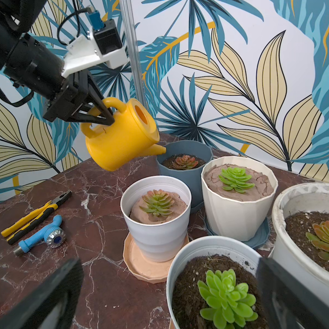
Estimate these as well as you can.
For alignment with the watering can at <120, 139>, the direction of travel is left.
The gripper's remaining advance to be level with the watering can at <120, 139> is 26 cm.
